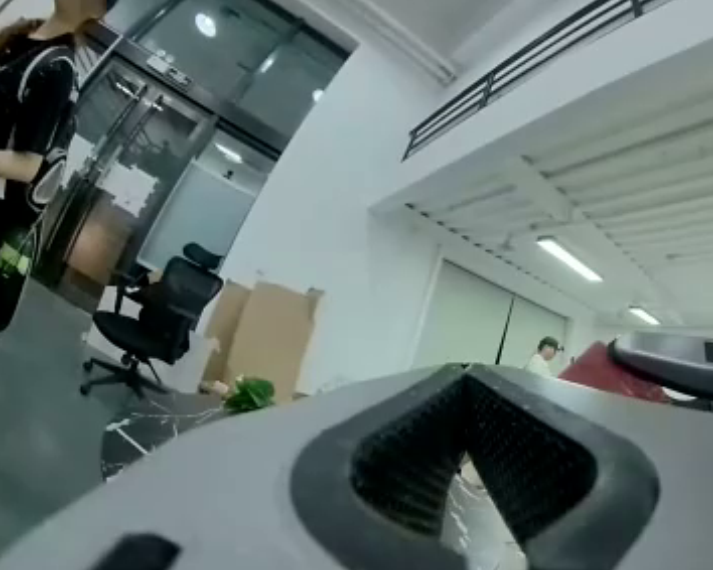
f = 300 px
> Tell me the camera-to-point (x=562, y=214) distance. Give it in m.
2.13 metres
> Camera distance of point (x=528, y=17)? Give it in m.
2.38 metres
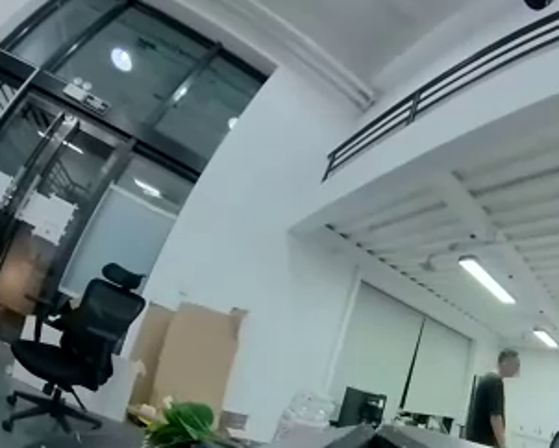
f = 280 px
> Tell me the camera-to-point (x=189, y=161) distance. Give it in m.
3.51 metres
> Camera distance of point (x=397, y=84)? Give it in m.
3.87 metres
